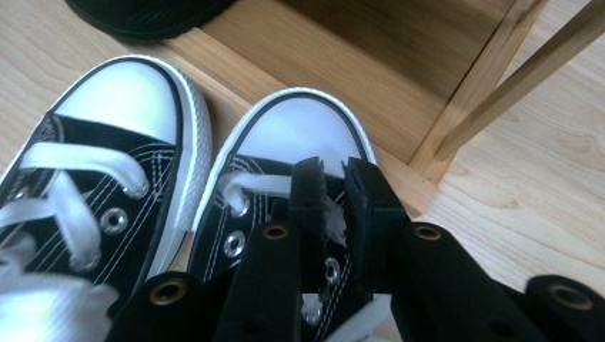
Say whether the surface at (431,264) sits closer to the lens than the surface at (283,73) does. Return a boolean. true
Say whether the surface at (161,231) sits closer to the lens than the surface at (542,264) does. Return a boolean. true
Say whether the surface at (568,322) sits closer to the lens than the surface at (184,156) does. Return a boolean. true
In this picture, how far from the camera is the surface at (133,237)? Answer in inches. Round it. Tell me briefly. It's about 5 in away.
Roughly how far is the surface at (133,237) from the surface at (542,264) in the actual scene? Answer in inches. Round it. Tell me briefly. ~8 in
